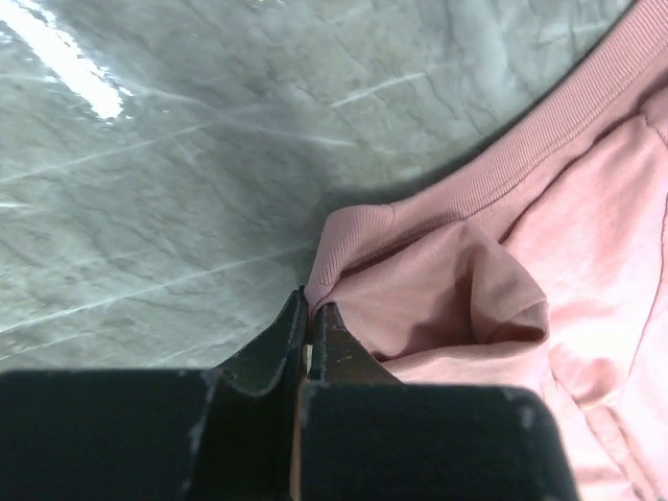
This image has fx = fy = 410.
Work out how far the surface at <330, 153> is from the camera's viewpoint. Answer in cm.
13.7 cm or so.
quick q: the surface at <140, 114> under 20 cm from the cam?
Yes
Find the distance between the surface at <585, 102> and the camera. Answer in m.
It's roughly 0.147 m from the lens.
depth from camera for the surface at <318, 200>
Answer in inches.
Looks like 5.7 in.
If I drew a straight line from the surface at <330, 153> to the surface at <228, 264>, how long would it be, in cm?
About 5.5 cm apart.
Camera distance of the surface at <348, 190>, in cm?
The depth is 14.7 cm.
